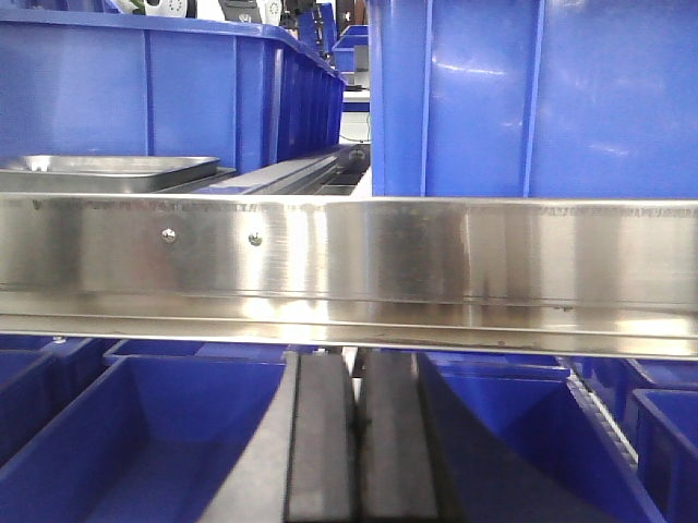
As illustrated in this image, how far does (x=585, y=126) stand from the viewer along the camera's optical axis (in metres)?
0.34

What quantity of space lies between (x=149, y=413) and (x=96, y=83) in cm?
57.6

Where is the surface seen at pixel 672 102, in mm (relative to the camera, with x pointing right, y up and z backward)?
(194, 86, -328)

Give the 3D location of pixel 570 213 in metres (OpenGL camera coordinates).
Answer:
(0.125, 0.018, -0.306)

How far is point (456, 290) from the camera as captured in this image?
324 millimetres

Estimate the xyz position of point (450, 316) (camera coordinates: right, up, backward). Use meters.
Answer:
(0.062, -0.044, -0.330)

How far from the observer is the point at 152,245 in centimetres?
33.9

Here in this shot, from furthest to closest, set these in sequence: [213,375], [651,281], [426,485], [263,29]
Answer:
1. [213,375]
2. [263,29]
3. [651,281]
4. [426,485]

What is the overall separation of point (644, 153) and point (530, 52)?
0.311 ft

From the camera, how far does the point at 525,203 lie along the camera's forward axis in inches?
12.08

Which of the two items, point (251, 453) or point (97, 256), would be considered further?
point (97, 256)

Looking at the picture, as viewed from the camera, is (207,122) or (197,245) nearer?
(197,245)

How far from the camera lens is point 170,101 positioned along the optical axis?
0.59m

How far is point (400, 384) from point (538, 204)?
235mm

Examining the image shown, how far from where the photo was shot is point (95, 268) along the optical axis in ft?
1.13

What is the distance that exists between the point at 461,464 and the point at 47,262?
13.44 inches

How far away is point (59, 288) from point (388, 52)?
257 millimetres

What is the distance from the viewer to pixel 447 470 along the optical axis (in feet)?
0.24

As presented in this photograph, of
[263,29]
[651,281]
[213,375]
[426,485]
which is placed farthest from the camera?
[213,375]

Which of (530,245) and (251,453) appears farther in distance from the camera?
(530,245)

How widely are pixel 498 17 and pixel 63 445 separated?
79.4cm

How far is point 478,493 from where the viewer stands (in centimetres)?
6.8

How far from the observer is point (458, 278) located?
322 mm
